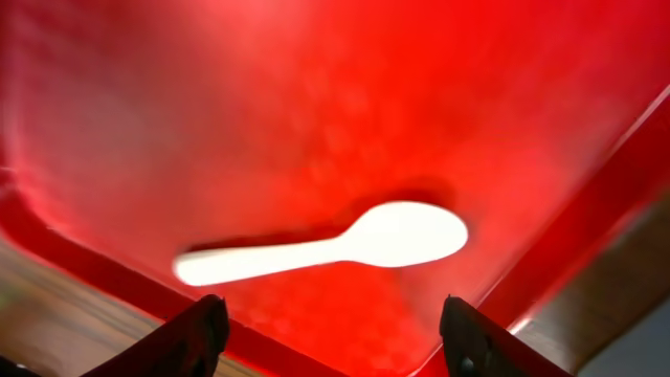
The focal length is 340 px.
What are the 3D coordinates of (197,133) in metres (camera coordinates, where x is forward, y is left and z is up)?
(0.170, 0.067, 0.027)

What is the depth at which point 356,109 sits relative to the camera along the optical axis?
149 millimetres

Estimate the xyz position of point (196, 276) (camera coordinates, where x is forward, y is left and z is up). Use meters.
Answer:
(0.201, 0.080, -0.053)

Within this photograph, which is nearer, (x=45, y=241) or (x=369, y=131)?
(x=369, y=131)

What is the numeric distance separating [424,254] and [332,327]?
0.254 feet

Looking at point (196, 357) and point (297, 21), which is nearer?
point (196, 357)

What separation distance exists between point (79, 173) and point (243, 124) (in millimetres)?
112

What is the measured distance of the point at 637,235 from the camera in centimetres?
14.6

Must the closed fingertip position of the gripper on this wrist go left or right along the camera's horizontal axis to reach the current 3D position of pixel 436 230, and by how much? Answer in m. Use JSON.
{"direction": "right", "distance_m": 0.048}

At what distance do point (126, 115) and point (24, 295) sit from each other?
191mm

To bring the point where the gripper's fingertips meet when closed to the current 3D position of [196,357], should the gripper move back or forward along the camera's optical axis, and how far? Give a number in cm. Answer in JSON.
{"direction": "back", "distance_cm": 1.8}

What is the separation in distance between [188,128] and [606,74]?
0.591ft

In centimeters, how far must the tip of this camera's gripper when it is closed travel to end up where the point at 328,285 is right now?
9.6

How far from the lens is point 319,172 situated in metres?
0.16

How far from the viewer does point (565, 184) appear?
0.468 feet

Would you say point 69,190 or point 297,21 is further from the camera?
point 69,190

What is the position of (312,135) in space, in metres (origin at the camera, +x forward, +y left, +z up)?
(0.158, 0.009, 0.024)

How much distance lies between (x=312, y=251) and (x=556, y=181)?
117 mm

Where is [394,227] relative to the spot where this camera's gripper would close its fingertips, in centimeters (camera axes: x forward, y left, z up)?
(6.5, -2.9, 1.6)

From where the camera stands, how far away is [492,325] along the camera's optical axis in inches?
2.89

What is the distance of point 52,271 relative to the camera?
0.24 metres

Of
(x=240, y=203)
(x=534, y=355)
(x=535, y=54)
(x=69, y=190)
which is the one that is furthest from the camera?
(x=69, y=190)

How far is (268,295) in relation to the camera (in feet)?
0.66

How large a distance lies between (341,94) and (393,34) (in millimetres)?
32

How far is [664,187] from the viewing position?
0.12 metres

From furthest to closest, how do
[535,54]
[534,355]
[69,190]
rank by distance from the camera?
[69,190], [535,54], [534,355]

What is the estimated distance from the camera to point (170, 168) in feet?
0.59
